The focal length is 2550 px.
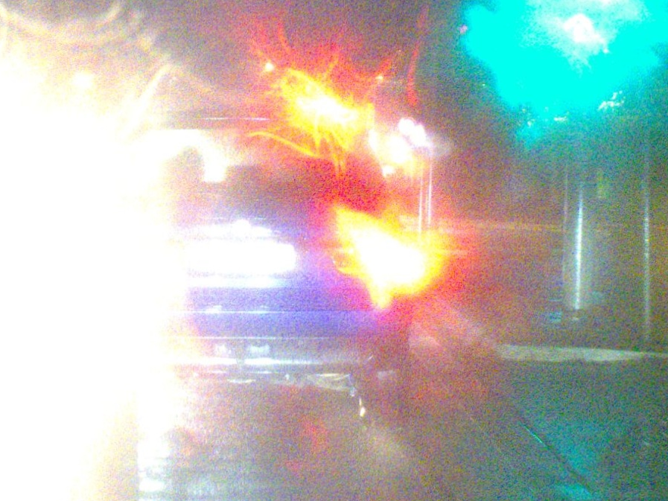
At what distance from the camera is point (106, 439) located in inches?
496

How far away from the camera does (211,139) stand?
491 inches

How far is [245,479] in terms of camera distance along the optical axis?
1247cm

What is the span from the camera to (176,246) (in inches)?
491

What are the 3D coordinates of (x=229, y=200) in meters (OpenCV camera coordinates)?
(-0.51, -0.24, 12.45)

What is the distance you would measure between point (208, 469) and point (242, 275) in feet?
3.11

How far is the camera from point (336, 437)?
41.0 feet

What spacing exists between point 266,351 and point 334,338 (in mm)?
335

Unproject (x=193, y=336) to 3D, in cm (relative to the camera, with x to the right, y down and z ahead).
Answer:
(-69, 42, 1246)

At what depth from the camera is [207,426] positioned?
40.9 ft

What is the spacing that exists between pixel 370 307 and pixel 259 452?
2.91 ft

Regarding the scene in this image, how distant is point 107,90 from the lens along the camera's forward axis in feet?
41.0

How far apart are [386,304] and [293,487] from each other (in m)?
1.00

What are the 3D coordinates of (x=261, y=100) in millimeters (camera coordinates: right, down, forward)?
(-354, -733, 12513)

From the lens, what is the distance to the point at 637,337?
18.8m

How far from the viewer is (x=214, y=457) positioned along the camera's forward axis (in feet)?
40.8

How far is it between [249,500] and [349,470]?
0.51 m

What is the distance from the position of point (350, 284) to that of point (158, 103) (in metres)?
1.29
